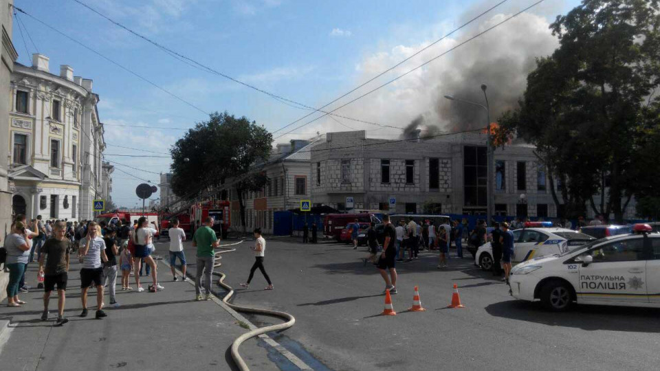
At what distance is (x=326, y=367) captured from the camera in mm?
6605

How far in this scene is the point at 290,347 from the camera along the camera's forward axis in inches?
301

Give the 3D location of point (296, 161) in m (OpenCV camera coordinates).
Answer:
(-3.30, -2.42, 53.12)

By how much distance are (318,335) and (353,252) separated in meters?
17.4

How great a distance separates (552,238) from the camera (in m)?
15.6

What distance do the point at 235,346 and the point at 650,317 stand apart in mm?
6964

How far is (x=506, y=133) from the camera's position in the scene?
30984mm

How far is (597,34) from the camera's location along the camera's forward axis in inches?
981

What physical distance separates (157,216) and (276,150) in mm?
38392

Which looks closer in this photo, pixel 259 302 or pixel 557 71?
pixel 259 302

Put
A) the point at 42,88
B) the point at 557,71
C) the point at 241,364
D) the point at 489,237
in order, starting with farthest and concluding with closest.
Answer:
1. the point at 42,88
2. the point at 557,71
3. the point at 489,237
4. the point at 241,364

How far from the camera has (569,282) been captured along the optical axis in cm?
972

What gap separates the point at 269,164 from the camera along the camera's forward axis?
53.0 m

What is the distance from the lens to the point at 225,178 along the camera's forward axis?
178 ft

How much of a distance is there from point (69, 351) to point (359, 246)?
2372 cm

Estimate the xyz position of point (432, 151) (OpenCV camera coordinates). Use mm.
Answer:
(8474, -2825, 44562)

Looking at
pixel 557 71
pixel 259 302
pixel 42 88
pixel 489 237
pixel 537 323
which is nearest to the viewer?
pixel 537 323

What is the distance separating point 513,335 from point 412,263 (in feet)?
39.0

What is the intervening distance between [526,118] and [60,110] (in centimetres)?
3226

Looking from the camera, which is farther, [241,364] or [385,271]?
[385,271]

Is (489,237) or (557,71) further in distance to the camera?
(557,71)

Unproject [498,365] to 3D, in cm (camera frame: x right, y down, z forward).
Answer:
(201, 214, 640)

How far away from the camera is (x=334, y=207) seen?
44125mm
